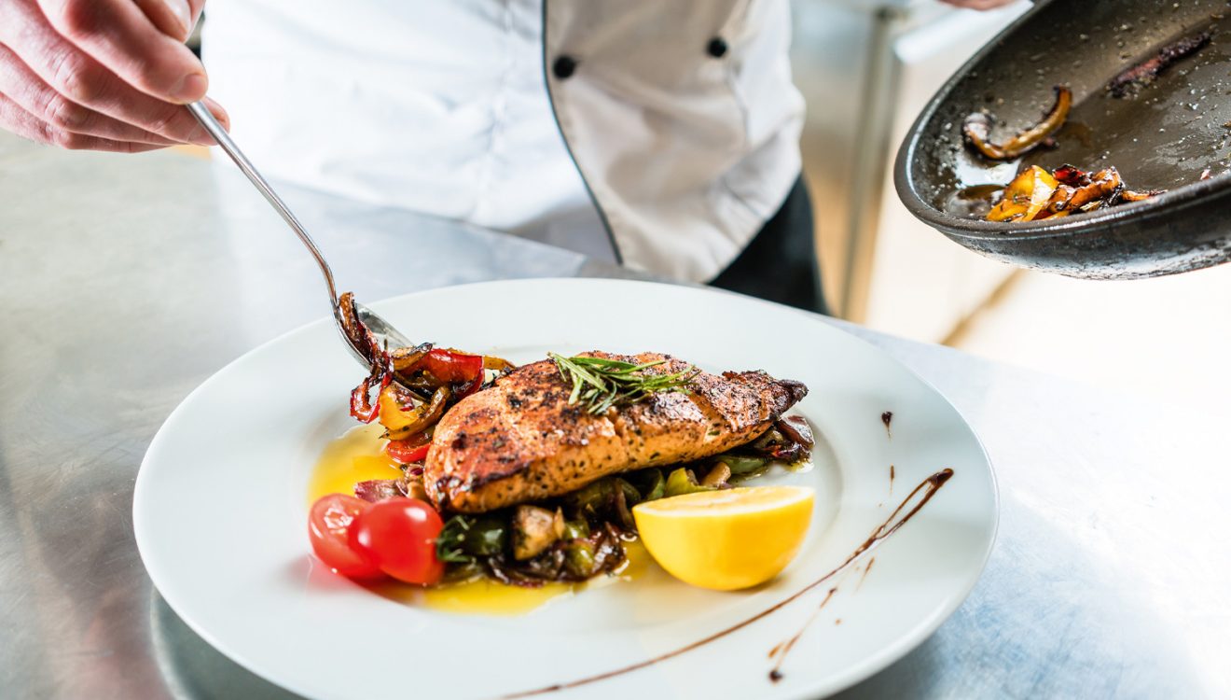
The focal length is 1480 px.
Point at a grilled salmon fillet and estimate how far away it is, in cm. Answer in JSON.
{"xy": [586, 444], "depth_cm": 52.8}
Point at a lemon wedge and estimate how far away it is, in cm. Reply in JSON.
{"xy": [726, 534], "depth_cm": 46.7}
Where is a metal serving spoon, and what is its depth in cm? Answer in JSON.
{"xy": [281, 206], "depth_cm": 56.1}
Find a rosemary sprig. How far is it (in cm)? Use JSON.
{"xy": [615, 381], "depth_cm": 55.4}
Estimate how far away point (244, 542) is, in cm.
48.8
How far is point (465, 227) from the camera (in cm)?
76.8
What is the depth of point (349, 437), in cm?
56.6
